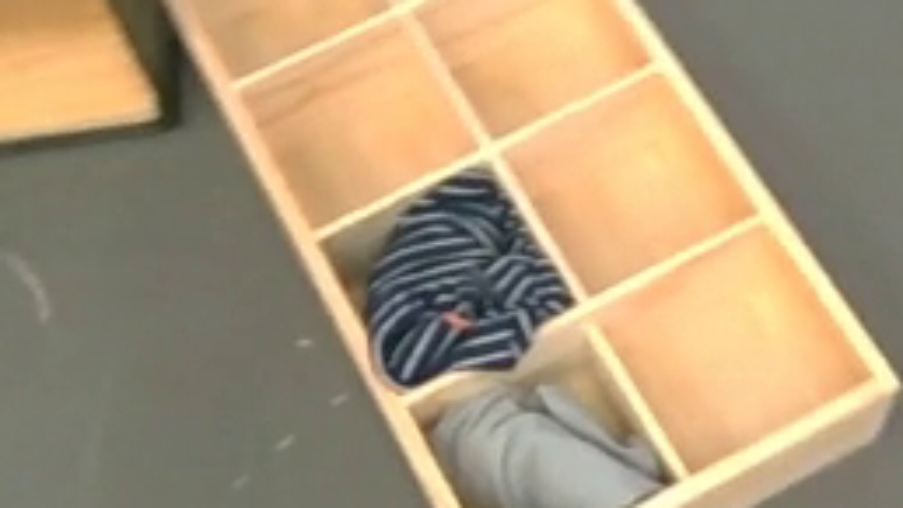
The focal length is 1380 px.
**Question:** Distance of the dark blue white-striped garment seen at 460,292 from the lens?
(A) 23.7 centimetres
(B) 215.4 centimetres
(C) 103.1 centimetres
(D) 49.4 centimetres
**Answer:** (D) 49.4 centimetres

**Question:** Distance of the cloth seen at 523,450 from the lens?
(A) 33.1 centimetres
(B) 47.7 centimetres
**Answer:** (B) 47.7 centimetres

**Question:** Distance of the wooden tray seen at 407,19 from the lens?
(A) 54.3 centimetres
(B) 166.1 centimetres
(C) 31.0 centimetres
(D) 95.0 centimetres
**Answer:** (A) 54.3 centimetres

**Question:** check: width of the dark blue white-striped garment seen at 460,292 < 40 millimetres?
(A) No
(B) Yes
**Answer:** (A) No

